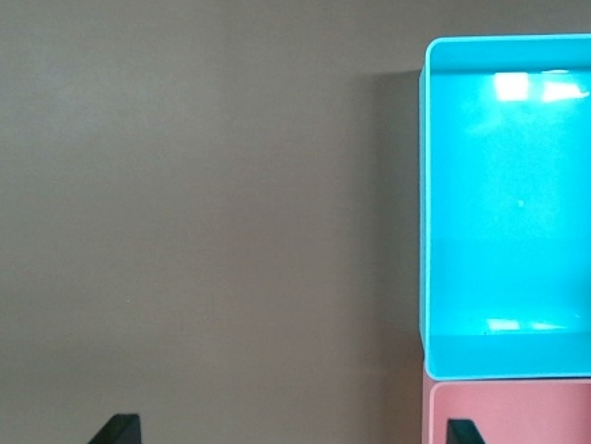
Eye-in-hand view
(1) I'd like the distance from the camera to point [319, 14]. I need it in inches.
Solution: 22.2in.
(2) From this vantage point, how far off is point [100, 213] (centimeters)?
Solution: 61.0cm.
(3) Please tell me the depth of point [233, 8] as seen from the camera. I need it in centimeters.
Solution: 57.2cm.
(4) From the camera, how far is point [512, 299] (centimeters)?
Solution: 58.1cm.
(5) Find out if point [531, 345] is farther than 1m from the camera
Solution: No.
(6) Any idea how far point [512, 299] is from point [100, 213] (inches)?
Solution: 19.1in.
